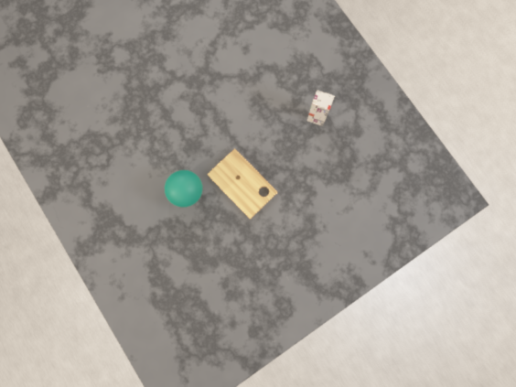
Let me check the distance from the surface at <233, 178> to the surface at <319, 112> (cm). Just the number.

17

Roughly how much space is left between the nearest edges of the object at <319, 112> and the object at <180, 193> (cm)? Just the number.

20

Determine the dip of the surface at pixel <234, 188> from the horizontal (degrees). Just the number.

0

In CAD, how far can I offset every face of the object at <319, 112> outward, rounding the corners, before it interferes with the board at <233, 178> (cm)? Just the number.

12

